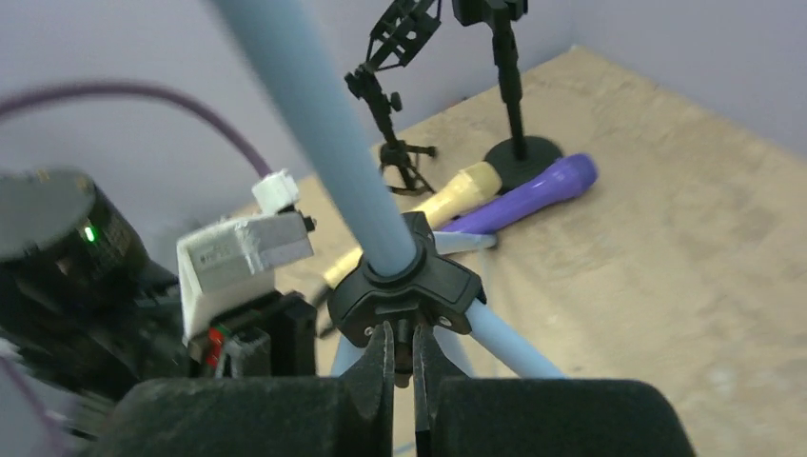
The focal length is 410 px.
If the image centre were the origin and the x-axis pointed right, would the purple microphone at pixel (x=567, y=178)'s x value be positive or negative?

positive

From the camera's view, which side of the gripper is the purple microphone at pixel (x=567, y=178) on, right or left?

right

